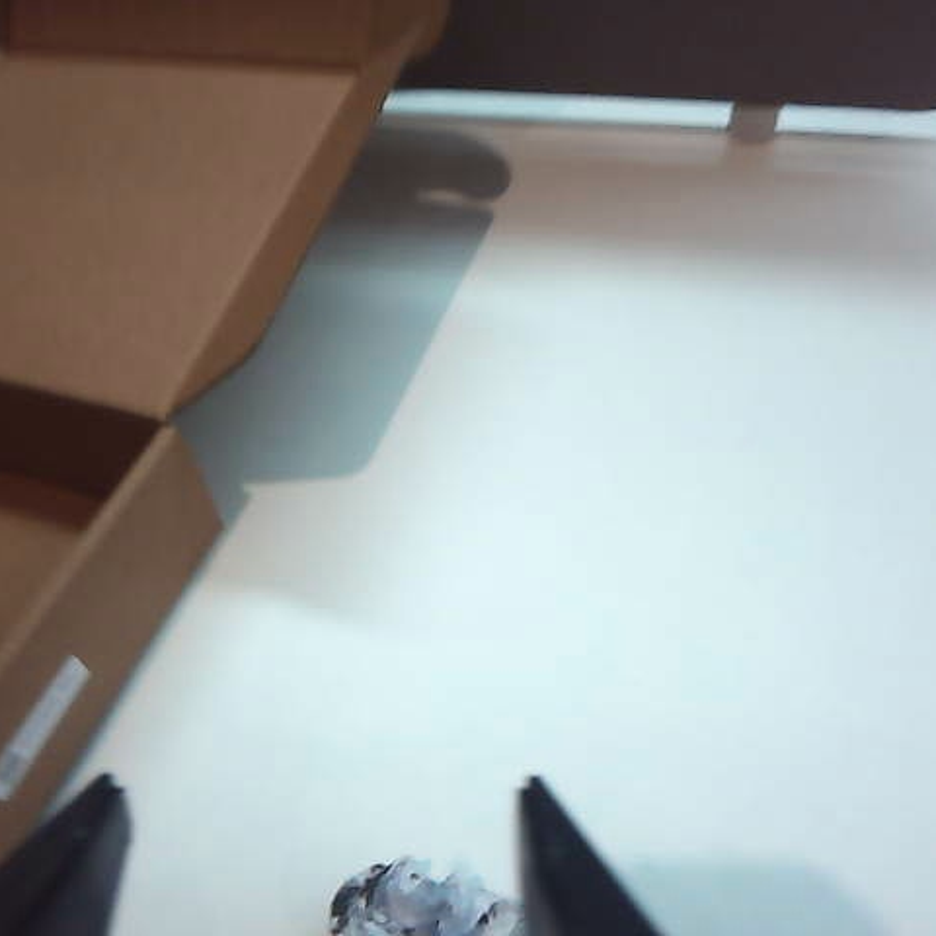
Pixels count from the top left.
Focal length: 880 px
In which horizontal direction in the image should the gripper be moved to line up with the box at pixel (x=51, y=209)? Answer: Left
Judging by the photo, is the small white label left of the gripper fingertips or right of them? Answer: Left
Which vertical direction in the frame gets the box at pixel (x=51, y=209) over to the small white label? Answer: Down
